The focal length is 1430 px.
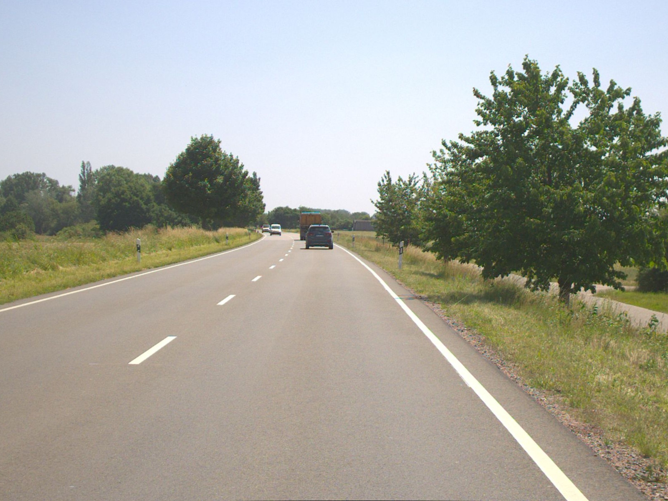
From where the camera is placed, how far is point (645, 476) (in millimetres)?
8990

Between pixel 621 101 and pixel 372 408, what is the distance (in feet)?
67.3

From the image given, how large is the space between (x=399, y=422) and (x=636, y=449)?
1.89 meters

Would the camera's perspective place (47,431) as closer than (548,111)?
Yes

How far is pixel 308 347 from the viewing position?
1804 centimetres

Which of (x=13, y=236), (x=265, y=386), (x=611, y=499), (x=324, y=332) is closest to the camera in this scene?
(x=611, y=499)

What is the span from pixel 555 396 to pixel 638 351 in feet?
17.9

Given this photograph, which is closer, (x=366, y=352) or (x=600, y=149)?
(x=366, y=352)

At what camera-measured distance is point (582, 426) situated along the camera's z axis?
1113 cm

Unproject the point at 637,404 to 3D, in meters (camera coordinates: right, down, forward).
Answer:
(2.75, 1.39, 12.92)

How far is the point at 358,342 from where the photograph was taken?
61.6 feet

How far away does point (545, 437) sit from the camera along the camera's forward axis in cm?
1038

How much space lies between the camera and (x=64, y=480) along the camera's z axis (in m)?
8.53

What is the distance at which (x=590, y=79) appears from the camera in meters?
32.7

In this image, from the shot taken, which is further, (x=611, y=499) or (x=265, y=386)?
(x=265, y=386)

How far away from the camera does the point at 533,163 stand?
30689mm

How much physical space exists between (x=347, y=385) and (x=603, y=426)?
125 inches

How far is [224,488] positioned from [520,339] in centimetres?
1218

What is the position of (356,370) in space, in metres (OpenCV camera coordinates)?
(0.23, 1.25, 15.09)

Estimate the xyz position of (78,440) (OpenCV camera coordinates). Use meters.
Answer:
(-1.80, 1.33, 10.12)

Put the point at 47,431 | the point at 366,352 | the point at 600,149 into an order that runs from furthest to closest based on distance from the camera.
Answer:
the point at 600,149
the point at 366,352
the point at 47,431

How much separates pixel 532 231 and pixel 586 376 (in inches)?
709

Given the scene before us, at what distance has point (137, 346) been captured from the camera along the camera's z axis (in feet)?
58.4
